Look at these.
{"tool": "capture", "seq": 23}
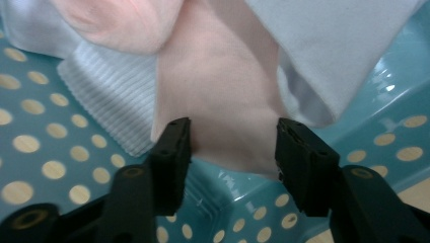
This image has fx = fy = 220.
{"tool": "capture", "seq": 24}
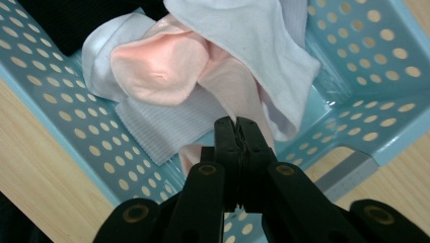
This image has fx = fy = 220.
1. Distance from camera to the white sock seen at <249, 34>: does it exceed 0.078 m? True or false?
true
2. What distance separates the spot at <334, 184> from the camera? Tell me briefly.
Somewhere near 0.137 m.
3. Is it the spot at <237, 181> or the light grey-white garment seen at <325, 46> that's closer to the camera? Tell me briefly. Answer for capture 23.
The light grey-white garment seen at <325, 46> is the nearer one.
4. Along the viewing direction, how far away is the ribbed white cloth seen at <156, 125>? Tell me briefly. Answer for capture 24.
The camera is 0.204 m from the ribbed white cloth seen at <156, 125>.
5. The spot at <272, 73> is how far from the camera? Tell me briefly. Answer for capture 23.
It's roughly 0.102 m from the lens.
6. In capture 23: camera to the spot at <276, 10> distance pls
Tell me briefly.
Its depth is about 0.075 m.
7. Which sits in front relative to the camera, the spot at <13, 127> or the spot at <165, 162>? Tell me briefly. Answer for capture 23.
Going with the spot at <165, 162>.
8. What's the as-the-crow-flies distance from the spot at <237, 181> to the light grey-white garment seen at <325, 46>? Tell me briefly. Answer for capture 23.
It comes to 0.097 m.
